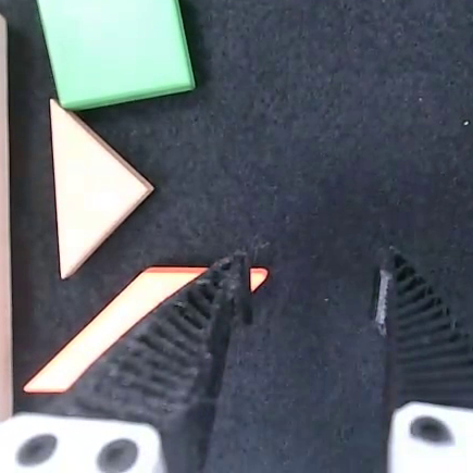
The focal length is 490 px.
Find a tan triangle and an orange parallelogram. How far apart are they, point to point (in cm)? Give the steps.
Tan triangle: at (100, 189), depth ~ 13.6 cm
Orange parallelogram: at (158, 283), depth ~ 13.9 cm
Offset in the image plane ~ 3.0 cm
Depth offset = 13.9 - 13.6 = 0.3 cm
Distance = sqrt(offset in the image plane**2 + depth offset**2) = sqrt(3.0**2 + 0.3**2) = 3.0 cm
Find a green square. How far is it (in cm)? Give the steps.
Position in the image: (112, 24)
Edge pixels: (47, 44), (180, 17)
Size in the image = sqrt((180 - 47)**2 + (44 - 17)**2) = 136 px
Actual size ~ 3.6 cm
Distance = focal length * actual size / size in the image = 490 * 3.6 / 136 = 13.0 cm
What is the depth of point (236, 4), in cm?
14.0
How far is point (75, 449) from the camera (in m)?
0.073
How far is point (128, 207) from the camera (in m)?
0.137
